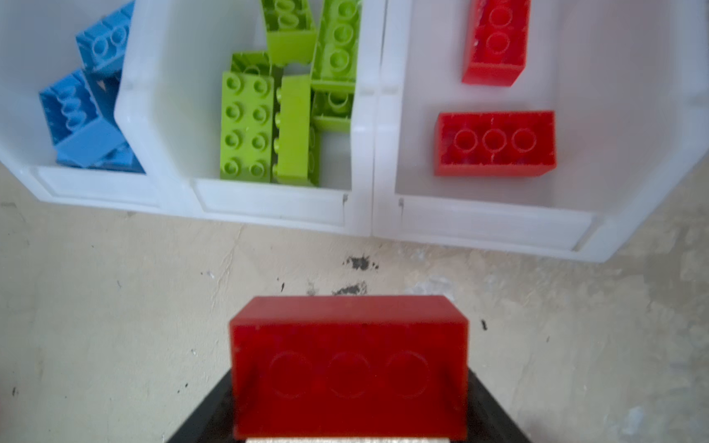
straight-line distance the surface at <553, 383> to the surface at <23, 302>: 396 millimetres
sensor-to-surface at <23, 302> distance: 223 millimetres
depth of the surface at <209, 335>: 198 millimetres
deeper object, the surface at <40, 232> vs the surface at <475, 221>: The surface at <40, 232>
